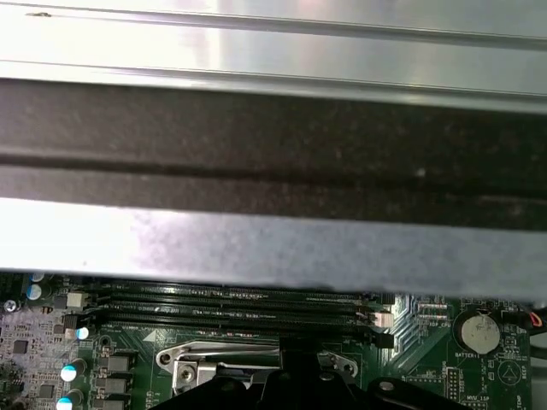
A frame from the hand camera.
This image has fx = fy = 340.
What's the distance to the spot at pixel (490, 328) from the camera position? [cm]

17.2 centimetres.

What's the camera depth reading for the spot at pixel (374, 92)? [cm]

22.1 centimetres.

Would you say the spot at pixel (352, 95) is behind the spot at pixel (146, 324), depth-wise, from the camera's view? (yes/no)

Yes.

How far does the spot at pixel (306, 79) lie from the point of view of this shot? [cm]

22.2 centimetres.

